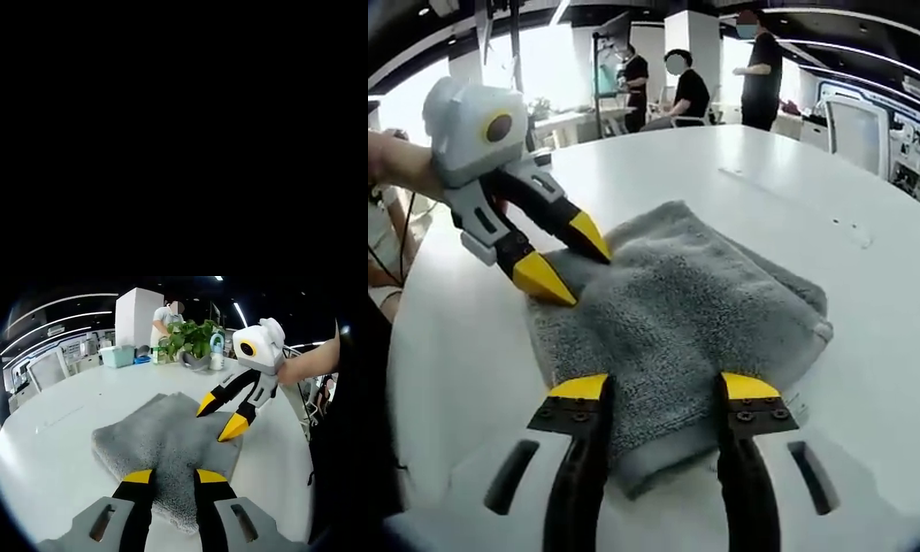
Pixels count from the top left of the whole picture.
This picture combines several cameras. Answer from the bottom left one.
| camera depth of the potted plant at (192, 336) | 52.6 cm |
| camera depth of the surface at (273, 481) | 11.7 cm |
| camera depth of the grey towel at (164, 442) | 14.1 cm |
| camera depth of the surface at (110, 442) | 12.8 cm |
